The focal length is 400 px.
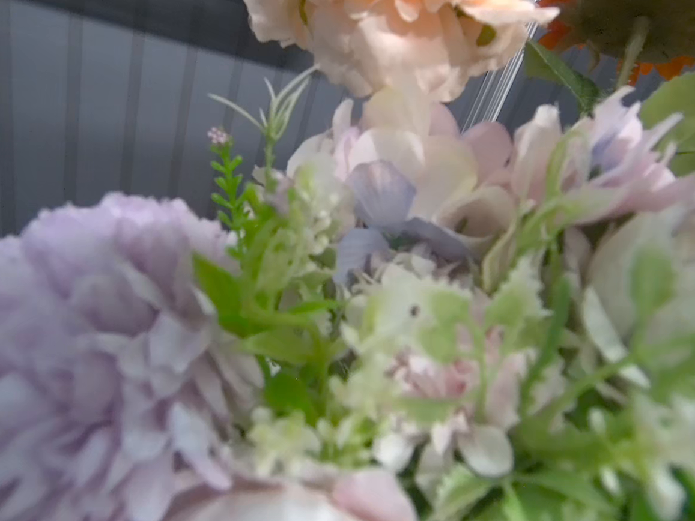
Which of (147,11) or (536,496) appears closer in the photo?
(536,496)

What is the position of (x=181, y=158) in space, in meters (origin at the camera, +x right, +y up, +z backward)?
(-0.212, 0.122, -0.497)

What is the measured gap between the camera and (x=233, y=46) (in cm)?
45.9

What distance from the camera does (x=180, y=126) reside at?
47.4 centimetres

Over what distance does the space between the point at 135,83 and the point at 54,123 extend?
9.1cm

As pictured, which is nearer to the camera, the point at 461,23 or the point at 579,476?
the point at 579,476

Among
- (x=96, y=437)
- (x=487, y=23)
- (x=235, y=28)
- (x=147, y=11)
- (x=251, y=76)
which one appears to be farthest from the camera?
(x=251, y=76)

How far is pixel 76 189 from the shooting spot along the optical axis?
1.463 ft

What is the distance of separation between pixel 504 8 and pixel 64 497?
0.453ft

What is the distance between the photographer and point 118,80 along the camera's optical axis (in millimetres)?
412

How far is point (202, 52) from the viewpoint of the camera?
443 mm

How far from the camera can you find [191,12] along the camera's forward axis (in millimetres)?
416

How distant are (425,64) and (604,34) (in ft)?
0.505

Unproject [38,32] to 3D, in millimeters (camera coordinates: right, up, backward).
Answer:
(-292, 202, -353)

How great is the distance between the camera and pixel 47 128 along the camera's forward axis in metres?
0.399

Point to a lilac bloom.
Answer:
(48, 373)

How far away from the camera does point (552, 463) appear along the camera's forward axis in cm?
6.5
